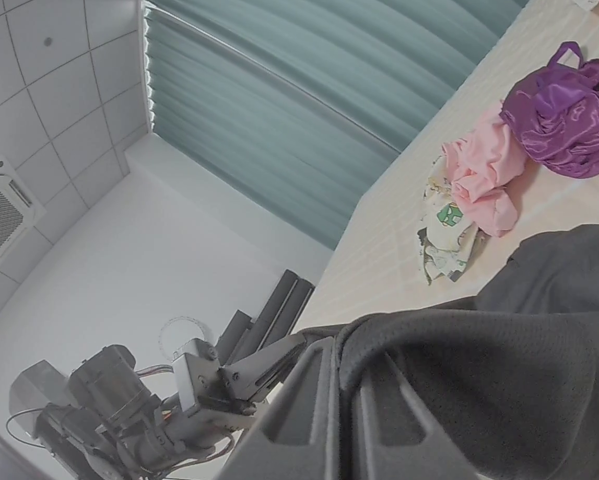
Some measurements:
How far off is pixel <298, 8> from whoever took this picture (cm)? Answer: 129.6 centimeters
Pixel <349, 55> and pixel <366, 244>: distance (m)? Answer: 1.205 meters
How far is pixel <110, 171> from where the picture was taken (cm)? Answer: 287.7 centimeters
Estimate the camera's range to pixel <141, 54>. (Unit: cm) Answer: 212.9 centimeters
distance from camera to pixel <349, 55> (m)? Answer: 1.409 meters
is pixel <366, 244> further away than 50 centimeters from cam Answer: yes
